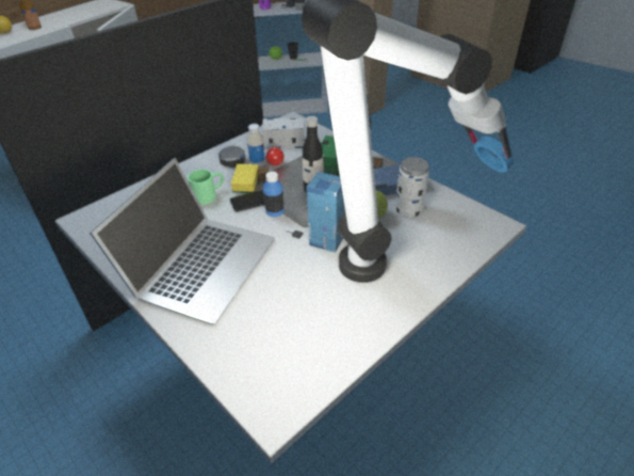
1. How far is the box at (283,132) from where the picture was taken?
165 cm.
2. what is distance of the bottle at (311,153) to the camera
139 cm.
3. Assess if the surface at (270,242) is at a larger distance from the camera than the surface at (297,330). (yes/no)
Yes.
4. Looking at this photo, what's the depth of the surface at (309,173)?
144 cm.
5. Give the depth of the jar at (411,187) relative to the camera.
133 cm.
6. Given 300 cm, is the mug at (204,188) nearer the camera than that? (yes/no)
Yes.
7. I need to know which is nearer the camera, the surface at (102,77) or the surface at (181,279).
The surface at (181,279).
